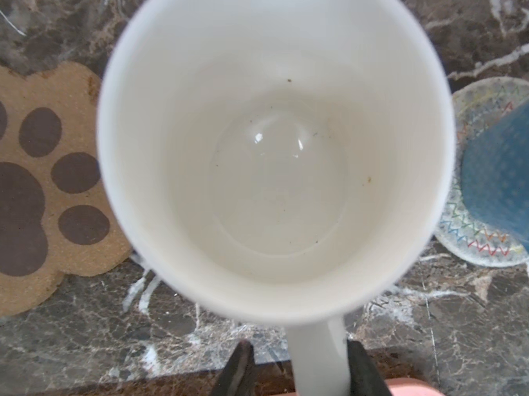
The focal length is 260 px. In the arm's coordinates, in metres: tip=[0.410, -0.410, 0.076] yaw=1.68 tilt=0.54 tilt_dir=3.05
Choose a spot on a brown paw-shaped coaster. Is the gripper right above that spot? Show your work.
Brown paw-shaped coaster: at (20, 221)
Where the gripper would land: (295, 362)
Gap right in the image ≈ -0.135 m
Gap up in the image ≈ 0.049 m
Image right, in the arm's axes = (cos(yaw), sin(yaw)) = (cos(1.68), sin(1.68)) = (-0.109, 0.994)
Image up, in the arm's axes = (-sin(yaw), cos(yaw)) = (-0.994, -0.109)
Move = gap right · image right + gap up · image up = -0.135 · (-0.109, 0.994) + 0.049 · (-0.994, -0.109) = (-0.034, -0.140) m
Target = tip + move = (0.410, -0.410) + (-0.034, -0.140) = (0.376, -0.550) m
Distance to move = √((-0.034)² + (-0.140)²) = 0.144 m
Lined up (within 0.02 m)? 0.144 ≥ 0.02, so no
